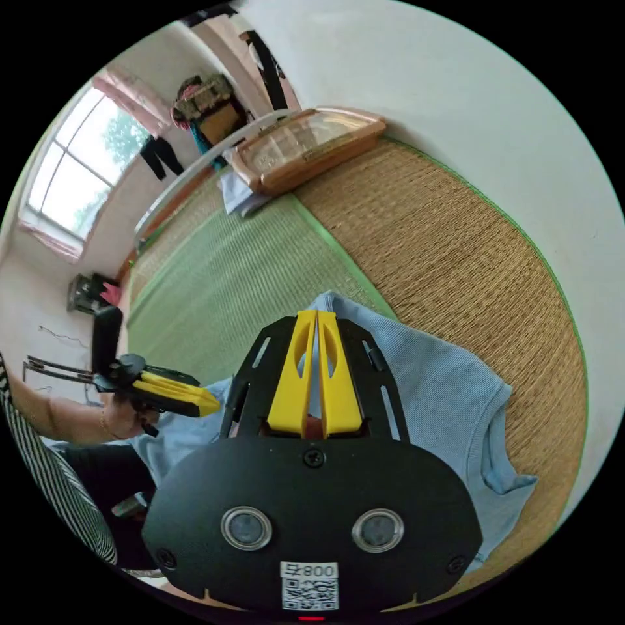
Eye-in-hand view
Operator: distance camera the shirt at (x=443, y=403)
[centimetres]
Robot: 16.2 cm
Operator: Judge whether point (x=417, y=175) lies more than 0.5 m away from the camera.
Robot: No
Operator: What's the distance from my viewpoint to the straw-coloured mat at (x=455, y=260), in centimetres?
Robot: 19.6 cm
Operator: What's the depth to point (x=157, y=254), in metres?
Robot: 0.461 m
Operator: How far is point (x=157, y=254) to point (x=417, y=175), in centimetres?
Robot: 74.6 cm
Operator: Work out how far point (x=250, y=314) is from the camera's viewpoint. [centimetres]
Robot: 27.3 cm
